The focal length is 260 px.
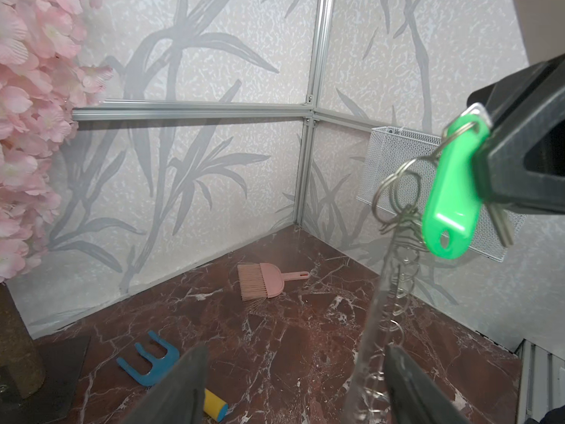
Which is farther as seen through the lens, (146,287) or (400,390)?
(146,287)

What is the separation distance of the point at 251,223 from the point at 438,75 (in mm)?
646

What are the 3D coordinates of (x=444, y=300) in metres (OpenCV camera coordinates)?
(0.463, 0.237, 0.705)

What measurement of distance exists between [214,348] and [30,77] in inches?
18.28

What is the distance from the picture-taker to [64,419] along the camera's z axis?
0.395 m

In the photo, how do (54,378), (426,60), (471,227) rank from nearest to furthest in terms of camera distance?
1. (471,227)
2. (54,378)
3. (426,60)

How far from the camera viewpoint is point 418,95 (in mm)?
639

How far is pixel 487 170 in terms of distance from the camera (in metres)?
0.083

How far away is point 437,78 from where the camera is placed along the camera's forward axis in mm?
603

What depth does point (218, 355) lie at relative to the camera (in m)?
0.499

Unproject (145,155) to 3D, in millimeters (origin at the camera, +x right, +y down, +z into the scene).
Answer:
(-296, -114, 572)

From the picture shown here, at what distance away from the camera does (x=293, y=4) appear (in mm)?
692

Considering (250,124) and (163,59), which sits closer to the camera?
(163,59)

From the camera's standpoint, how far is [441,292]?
0.706 meters

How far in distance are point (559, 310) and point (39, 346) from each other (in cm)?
105.7

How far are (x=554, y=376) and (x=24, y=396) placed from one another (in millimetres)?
982

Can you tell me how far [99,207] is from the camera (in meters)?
0.545
